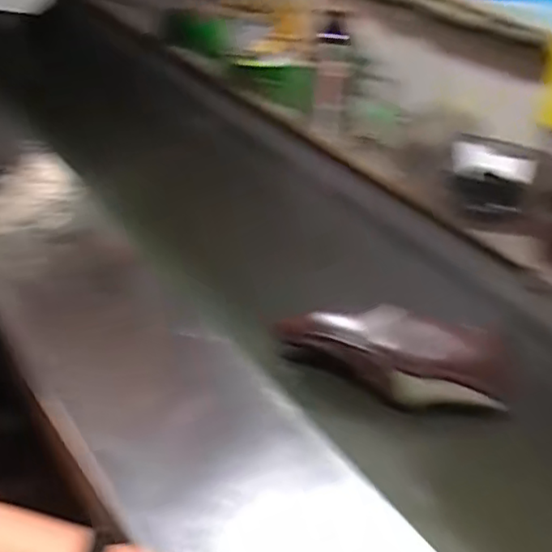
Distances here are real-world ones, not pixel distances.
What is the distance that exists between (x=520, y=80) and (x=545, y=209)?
36.0 centimetres

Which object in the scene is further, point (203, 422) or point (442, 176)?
point (442, 176)

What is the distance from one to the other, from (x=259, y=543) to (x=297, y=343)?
0.270 m

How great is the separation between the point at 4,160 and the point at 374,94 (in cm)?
81.4

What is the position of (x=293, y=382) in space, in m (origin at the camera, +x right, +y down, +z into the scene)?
(0.024, 0.143, 0.839)

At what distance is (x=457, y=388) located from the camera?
0.769 metres

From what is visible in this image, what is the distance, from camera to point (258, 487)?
25.95 inches

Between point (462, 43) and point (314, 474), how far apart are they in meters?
0.981

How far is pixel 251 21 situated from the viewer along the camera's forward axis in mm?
1512

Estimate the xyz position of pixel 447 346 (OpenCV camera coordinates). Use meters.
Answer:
(0.215, 0.089, 0.783)

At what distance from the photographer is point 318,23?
1333 millimetres

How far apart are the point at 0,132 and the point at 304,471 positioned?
1.083m

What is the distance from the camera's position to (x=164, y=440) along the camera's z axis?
28.23 inches

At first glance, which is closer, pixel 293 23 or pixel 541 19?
pixel 541 19

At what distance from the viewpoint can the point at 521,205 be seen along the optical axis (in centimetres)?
101.9

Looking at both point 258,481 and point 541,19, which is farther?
point 541,19

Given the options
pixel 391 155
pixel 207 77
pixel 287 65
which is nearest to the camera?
pixel 391 155

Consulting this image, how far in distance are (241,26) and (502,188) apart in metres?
0.797

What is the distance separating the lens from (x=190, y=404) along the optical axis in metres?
0.747

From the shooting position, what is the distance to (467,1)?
1.152 meters

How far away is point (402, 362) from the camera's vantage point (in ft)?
2.520

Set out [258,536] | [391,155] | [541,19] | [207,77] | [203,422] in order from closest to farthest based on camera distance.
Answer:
[258,536]
[203,422]
[541,19]
[391,155]
[207,77]

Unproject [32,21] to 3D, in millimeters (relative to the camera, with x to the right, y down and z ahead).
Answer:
(-717, -747, 1844)
